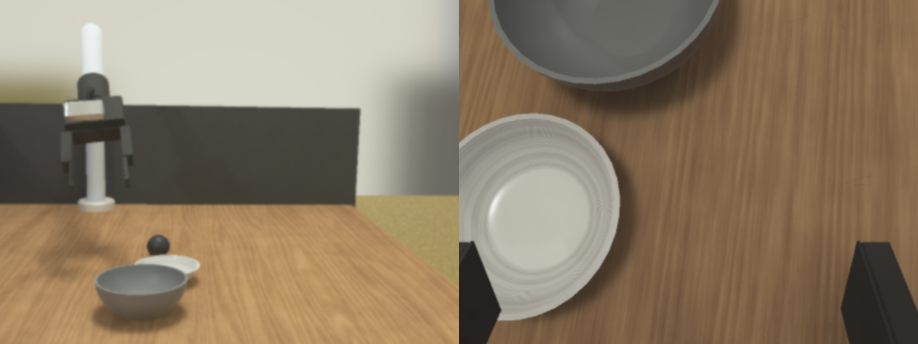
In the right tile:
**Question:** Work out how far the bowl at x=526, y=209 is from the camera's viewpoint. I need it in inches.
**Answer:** 11 inches

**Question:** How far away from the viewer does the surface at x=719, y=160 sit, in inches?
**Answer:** 11 inches

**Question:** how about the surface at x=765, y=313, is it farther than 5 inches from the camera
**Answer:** yes

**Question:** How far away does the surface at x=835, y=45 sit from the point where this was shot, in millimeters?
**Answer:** 274 millimeters

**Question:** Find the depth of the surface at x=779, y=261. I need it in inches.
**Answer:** 10 inches

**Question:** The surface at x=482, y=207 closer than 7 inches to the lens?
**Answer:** no

